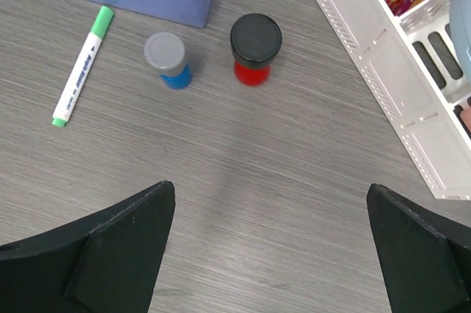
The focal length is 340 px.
**Give me the width of the red-black cylinder, please.
Options: 1.6cm | 2.4cm | 3.7cm**
3.7cm

